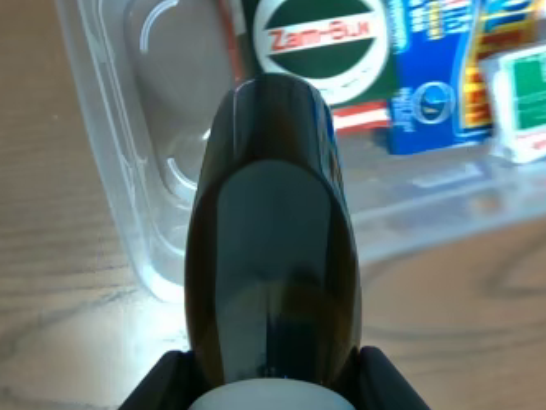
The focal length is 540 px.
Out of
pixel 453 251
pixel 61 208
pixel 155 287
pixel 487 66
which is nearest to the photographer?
pixel 487 66

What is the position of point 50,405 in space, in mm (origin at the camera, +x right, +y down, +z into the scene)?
(-125, 113, 299)

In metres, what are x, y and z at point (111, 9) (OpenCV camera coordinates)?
(-0.079, -0.095, 0.254)

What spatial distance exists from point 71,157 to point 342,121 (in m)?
0.137

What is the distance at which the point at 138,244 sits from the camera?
0.286m

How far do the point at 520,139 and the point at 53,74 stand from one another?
8.89 inches

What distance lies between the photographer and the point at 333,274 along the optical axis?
9.3cm

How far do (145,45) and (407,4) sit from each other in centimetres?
12.8

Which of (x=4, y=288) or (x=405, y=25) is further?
(x=4, y=288)

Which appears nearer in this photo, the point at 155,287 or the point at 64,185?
the point at 64,185

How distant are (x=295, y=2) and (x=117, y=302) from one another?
18.3 centimetres

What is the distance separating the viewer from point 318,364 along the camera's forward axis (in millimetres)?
82

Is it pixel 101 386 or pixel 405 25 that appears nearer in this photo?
pixel 405 25

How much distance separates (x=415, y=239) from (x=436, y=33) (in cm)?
12.0

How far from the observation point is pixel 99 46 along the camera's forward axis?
0.257 m

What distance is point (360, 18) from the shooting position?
213 millimetres

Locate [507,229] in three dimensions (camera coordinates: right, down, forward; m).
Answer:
(0.143, 0.015, 0.329)

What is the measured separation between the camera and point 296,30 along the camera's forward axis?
208 millimetres

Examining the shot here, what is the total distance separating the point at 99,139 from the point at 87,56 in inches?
1.61

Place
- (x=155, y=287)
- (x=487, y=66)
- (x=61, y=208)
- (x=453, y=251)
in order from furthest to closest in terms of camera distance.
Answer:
(x=453, y=251) > (x=155, y=287) > (x=61, y=208) > (x=487, y=66)

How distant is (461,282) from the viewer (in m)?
0.332

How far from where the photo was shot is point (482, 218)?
1.060 ft

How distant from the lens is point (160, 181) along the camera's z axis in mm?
279
